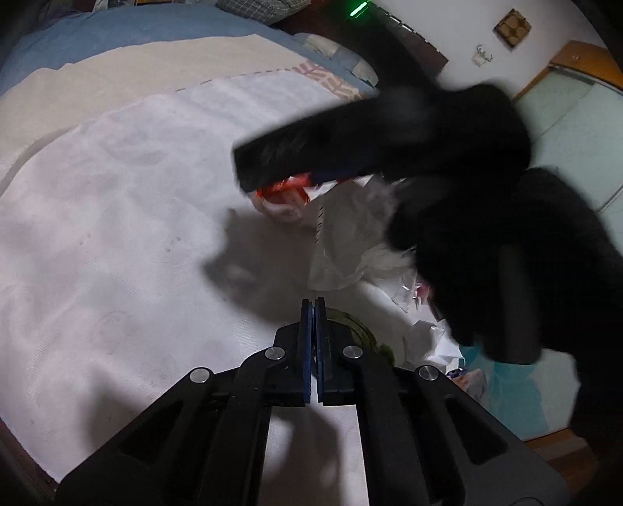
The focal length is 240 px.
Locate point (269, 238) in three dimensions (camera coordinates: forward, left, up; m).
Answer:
(0.186, 0.033, 0.011)

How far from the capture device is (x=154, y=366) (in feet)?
0.30

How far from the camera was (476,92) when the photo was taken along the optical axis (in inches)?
1.85

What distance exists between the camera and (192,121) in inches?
8.82

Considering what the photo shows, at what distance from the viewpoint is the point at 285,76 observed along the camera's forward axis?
50.8 cm

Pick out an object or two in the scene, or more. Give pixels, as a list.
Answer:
- clear plastic bag [342,241]

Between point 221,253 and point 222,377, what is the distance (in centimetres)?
10.0

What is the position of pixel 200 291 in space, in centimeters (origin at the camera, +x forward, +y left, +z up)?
(13.1, 6.6, -2.3)

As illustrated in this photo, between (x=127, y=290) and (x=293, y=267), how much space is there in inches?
4.61

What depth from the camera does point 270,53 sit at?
0.59 meters

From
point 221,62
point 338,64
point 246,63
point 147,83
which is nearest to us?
point 147,83

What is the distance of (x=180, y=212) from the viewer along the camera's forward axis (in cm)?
15.5

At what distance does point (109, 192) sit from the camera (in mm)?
126

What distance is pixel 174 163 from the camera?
0.587 feet

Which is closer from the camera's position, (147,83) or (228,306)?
(228,306)

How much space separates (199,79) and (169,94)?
9.7 cm

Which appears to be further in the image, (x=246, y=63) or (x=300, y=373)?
(x=246, y=63)

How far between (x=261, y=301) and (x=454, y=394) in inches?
4.79
